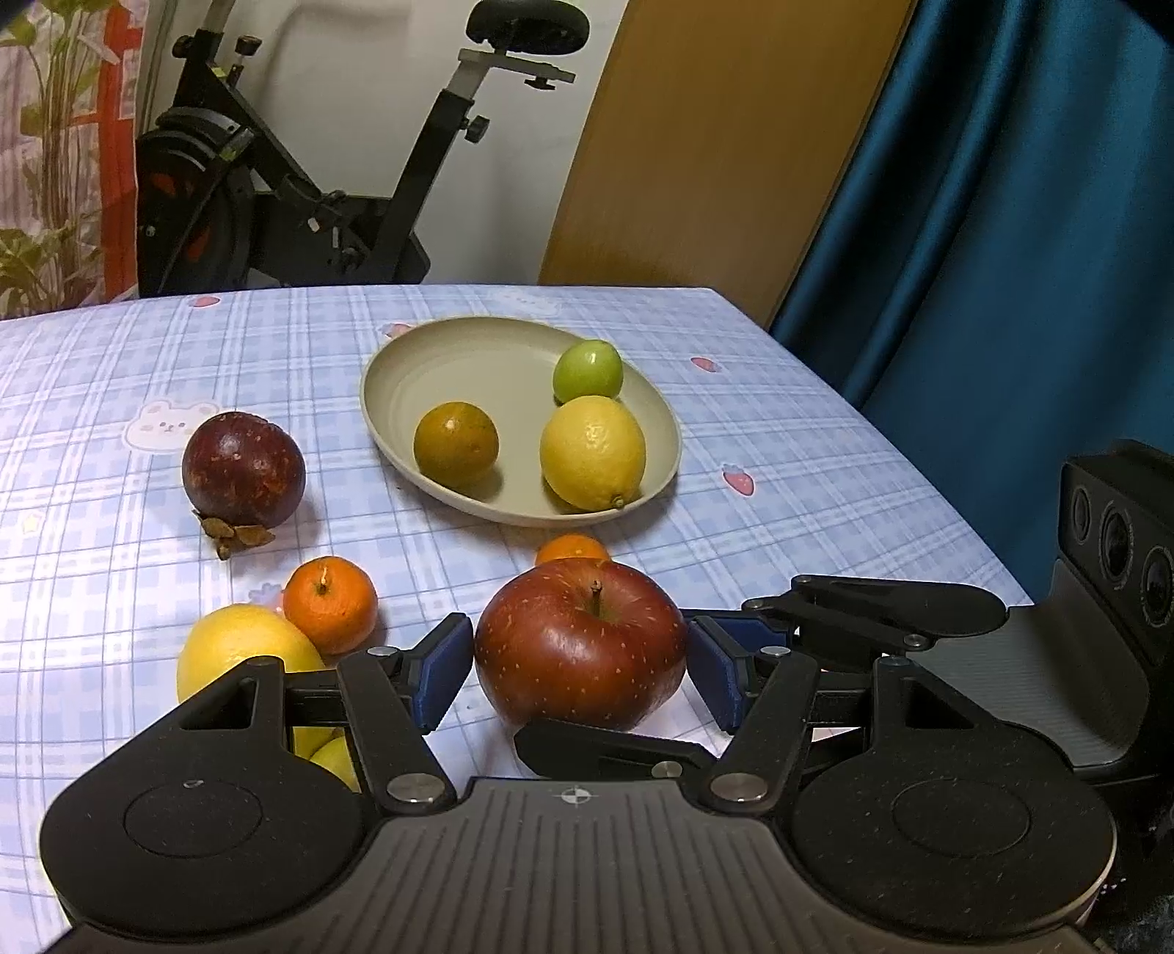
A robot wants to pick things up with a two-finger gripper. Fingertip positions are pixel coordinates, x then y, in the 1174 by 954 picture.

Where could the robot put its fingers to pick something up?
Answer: [[177, 487], [316, 495]]

